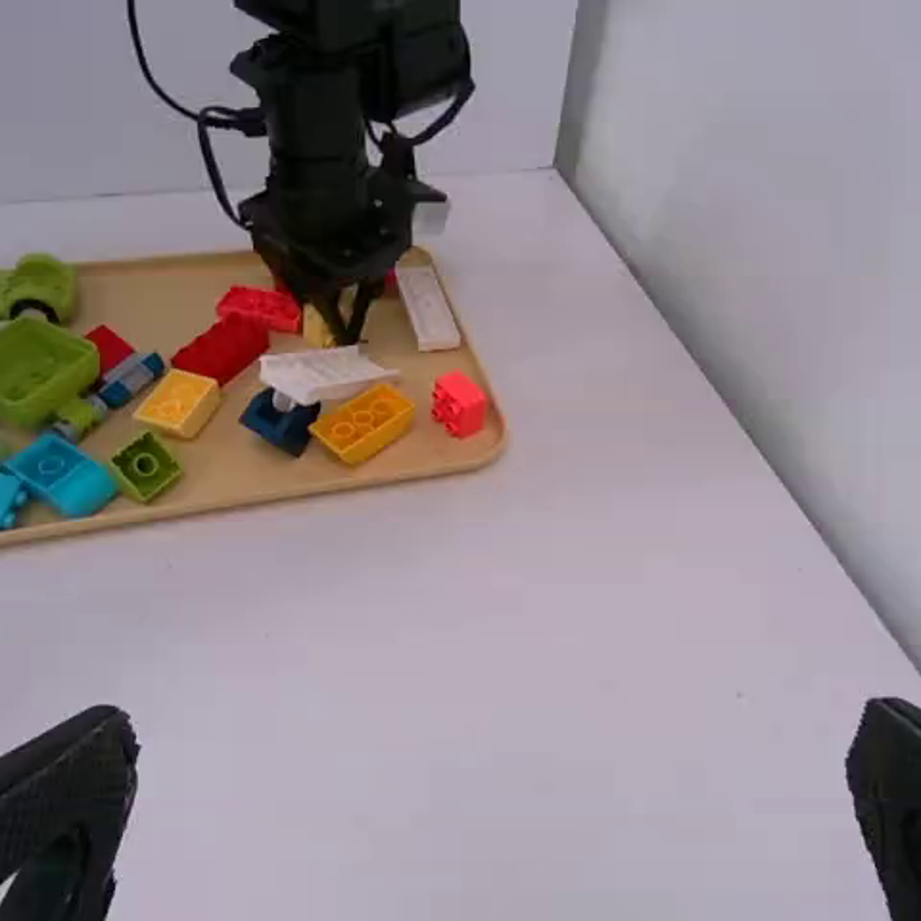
The forward offset of the tan tray located at (213, 463) from the gripper's fingertips along the gripper's pointing direction is 35.8 centimeters.
Aligning the TCP with the tan tray located at (213, 463) requires a shift to the left.
